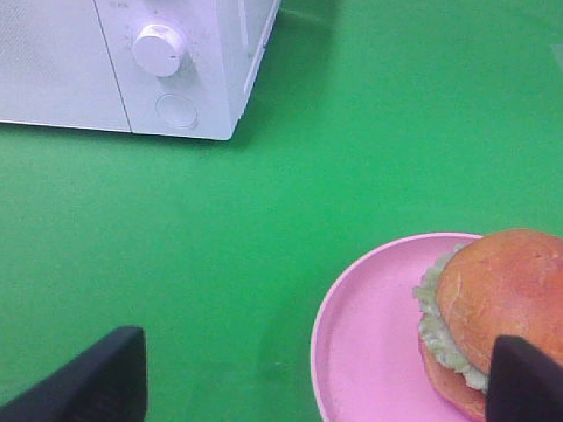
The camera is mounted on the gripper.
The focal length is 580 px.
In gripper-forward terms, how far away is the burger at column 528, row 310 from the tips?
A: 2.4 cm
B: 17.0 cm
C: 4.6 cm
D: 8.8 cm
B
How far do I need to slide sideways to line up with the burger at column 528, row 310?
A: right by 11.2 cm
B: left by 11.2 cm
A
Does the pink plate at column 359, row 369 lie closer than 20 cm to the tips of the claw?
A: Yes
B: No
B
